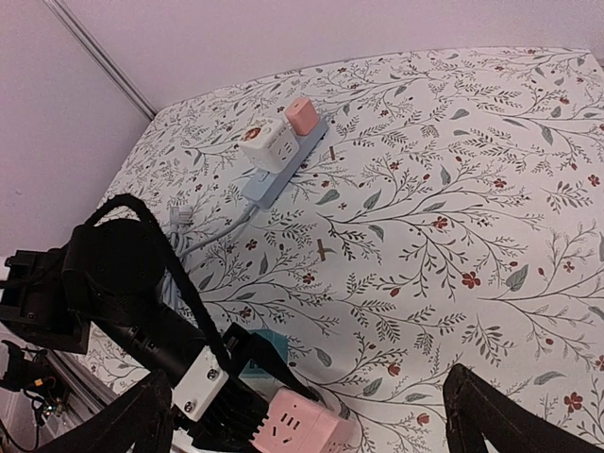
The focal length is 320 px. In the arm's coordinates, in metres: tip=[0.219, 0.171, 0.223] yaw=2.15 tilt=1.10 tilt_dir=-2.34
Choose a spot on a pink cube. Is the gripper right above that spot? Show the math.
Pink cube: at (300, 427)
Spot straight below the gripper: (401, 405)
Error right in the picture ≈ -0.070 m
Error up in the picture ≈ -0.013 m
Picture right, in the arm's axes = (cos(yaw), sin(yaw)) = (cos(2.15), sin(2.15)) = (-0.547, 0.837)
Picture up, in the arm's axes = (-sin(yaw), cos(yaw)) = (-0.837, -0.547)
Move = error right × picture right + error up × picture up = -0.070 × (-0.547, 0.837) + (-0.013) × (-0.837, -0.547) = (0.049, -0.051) m
New position = tip + move = (0.219, 0.171) + (0.049, -0.051) = (0.268, 0.120) m
Distance to move = √(0.049² + (-0.051)²) = 0.071 m
Lined up (within 0.02 m)? 0.071 ≥ 0.02, so no
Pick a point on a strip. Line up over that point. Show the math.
Strip: at (283, 168)
Spot straight below the gripper: (401, 405)
Error right in the picture ≈ -0.105 m
Error up in the picture ≈ 0.309 m
Picture right, in the arm's axes = (cos(yaw), sin(yaw)) = (cos(2.15), sin(2.15)) = (-0.547, 0.837)
Picture up, in the arm's axes = (-sin(yaw), cos(yaw)) = (-0.837, -0.547)
Move = error right × picture right + error up × picture up = -0.105 × (-0.547, 0.837) + 0.309 × (-0.837, -0.547) = (-0.201, -0.257) m
New position = tip + move = (0.219, 0.171) + (-0.201, -0.257) = (0.018, -0.086) m
Distance to move = √((-0.201)² + (-0.257)²) = 0.326 m
Already lined up (within 0.02 m)? 0.326 ≥ 0.02, so no
